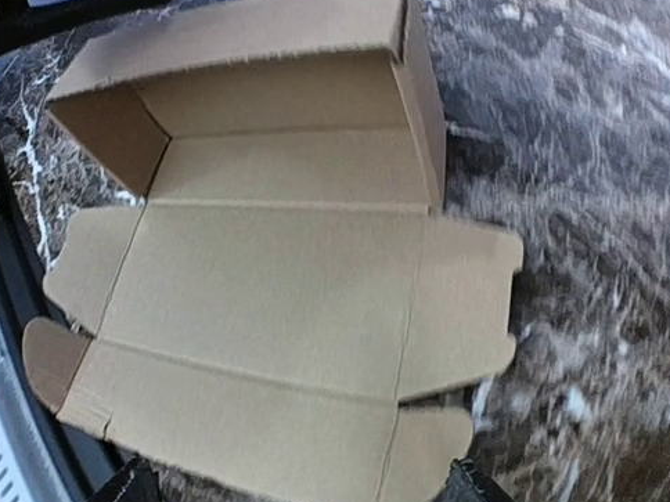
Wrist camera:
The camera sees the surface at (134, 455) at a depth of 22 centimeters.
In this image, the depth of the surface at (427, 115) is roughly 18 centimeters.
The surface at (283, 429) is farther from the camera than the surface at (290, 33) by 4 centimeters.
In camera coordinates, the surface at (579, 226) has a depth of 20 centimeters.
From the viewpoint of this photo, the surface at (377, 374) is 20 centimeters away.
Looking through the camera, the surface at (620, 173) is about 20 centimeters away.
A straight line from the surface at (427, 115) to the surface at (283, 429) would be 15 centimeters long.
The Euclidean distance from the surface at (134, 455) to the surface at (579, 226) measures 25 centimeters.
